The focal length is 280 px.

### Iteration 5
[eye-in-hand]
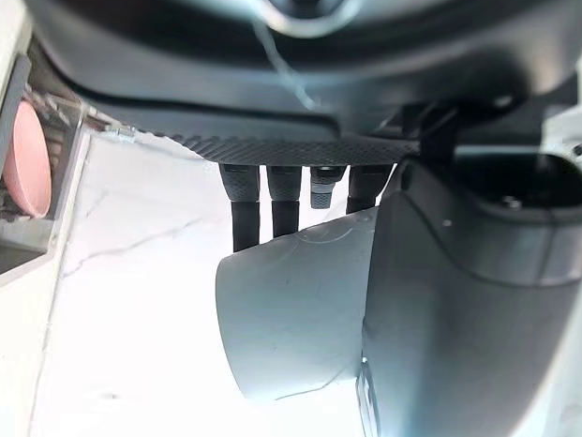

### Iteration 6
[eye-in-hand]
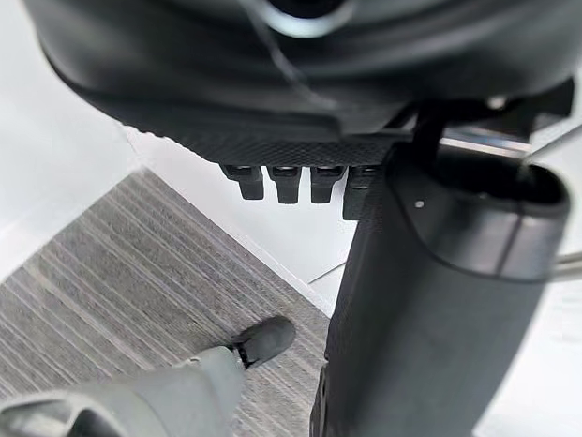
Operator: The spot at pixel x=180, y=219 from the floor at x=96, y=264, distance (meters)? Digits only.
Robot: 0.173
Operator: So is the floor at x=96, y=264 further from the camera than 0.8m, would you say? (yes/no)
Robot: no
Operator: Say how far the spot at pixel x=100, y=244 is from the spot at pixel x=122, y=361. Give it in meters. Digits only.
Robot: 0.225
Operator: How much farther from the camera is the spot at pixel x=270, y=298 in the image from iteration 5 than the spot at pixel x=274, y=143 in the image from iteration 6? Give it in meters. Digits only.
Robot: 0.030
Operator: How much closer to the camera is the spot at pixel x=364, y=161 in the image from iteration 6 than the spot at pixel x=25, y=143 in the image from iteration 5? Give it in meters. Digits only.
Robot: 0.441
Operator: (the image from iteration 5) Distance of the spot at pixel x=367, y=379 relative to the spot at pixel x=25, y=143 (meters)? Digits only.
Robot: 0.673
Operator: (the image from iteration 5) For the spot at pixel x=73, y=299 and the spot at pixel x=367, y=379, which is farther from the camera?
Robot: spot at pixel x=73, y=299
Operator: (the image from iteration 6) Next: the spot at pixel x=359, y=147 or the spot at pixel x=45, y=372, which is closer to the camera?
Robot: spot at pixel x=359, y=147
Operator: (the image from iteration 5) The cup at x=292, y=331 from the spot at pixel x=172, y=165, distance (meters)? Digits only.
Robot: 0.824
